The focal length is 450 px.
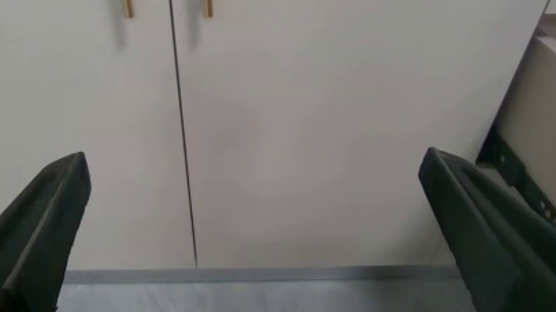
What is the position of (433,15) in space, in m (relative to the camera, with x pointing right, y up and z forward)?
(0.163, 0.149, 0.507)

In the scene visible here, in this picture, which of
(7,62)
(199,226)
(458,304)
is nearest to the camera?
(7,62)

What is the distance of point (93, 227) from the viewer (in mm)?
676

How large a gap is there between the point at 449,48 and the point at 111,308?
0.739 m

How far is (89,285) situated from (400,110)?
700 millimetres

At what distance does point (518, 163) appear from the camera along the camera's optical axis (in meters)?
0.605

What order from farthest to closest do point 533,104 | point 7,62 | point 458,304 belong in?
1. point 458,304
2. point 533,104
3. point 7,62

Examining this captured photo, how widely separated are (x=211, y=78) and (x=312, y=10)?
0.444ft

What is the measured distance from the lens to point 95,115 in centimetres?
54.0

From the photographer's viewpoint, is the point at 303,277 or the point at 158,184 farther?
the point at 303,277

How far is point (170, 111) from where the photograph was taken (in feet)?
1.797

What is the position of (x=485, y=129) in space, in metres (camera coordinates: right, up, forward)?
(0.269, 0.034, 0.623)

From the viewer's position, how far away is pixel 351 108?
22.71 inches

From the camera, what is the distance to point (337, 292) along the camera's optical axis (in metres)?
0.910

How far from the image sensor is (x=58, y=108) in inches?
20.76

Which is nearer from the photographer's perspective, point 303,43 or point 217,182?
point 303,43

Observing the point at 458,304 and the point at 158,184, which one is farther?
the point at 458,304

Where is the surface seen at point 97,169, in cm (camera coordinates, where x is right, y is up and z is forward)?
(-25.1, -1.7, 59.7)

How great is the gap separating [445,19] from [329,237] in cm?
37.8

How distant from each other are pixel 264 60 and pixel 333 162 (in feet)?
0.616

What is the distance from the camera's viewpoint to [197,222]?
2.276ft

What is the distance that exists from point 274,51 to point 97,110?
22.7 centimetres

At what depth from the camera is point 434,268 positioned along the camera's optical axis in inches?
36.61
